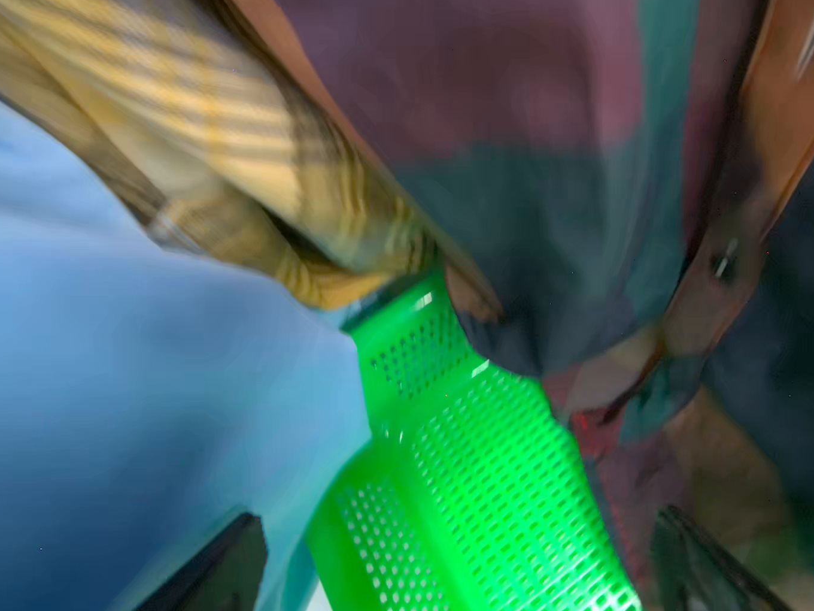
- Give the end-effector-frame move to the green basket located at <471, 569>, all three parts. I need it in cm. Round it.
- right 1 centimeter, down 20 centimeters, forward 11 centimeters
